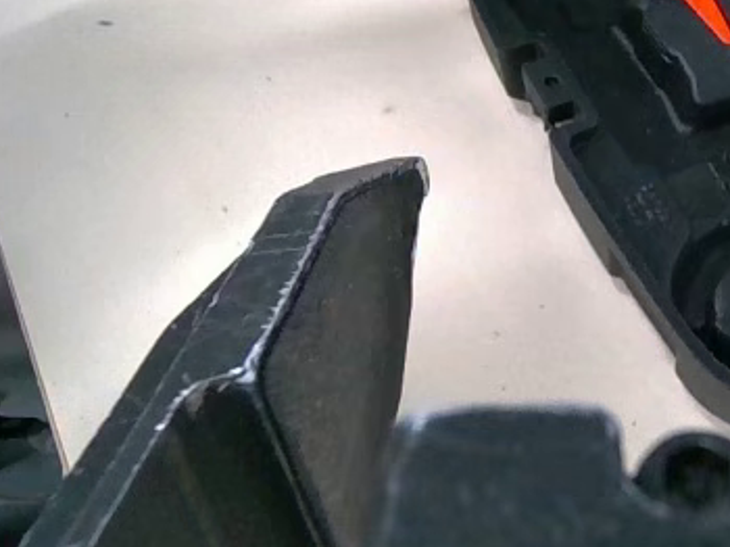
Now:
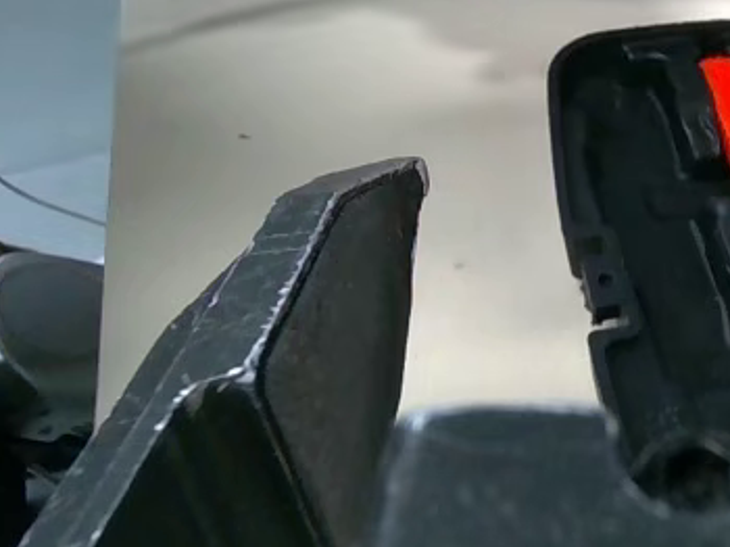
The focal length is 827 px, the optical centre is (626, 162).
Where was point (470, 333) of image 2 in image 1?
hidden
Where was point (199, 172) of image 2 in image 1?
[67, 67]
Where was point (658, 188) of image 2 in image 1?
[574, 1]
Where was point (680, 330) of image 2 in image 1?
[632, 123]
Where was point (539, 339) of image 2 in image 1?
[491, 161]
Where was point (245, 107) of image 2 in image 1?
out of view
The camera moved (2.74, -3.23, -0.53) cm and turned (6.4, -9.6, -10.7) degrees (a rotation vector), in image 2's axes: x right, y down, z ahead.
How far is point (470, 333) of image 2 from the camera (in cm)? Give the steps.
In image 1: hidden, so can't triangulate
Estimated depth ≈ 26.5 cm
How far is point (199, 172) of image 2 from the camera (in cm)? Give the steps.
In image 1: (67, 67)
Lens distortion: too large to triangulate
Estimated depth ≈ 30.1 cm
